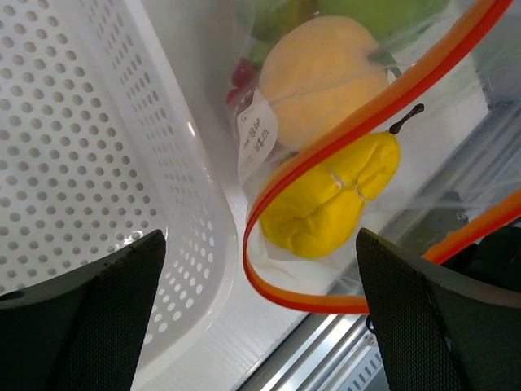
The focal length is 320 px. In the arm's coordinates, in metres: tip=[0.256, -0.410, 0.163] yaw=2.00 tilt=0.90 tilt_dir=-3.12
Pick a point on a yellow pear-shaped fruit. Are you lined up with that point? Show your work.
Yellow pear-shaped fruit: at (326, 204)
Where the gripper would land if it went straight down: (212, 217)
Offset right in the image ≈ 0.044 m
Offset up in the image ≈ 0.012 m
Image right, in the arm's axes = (cos(yaw), sin(yaw)) = (cos(2.00), sin(2.00)) = (-0.416, 0.909)
Image up, in the arm's axes = (-sin(yaw), cos(yaw)) = (-0.909, -0.416)
Move = offset right * image right + offset up * image up = 0.044 * (-0.416, 0.909) + 0.012 * (-0.909, -0.416) = (-0.029, 0.035) m
Target = tip + move = (0.256, -0.410) + (-0.029, 0.035) = (0.227, -0.375) m
Length of the move = sqrt((-0.029)^2 + 0.035^2) = 0.045 m
Lined up (within 0.02 m)? 0.045 >= 0.02, so no
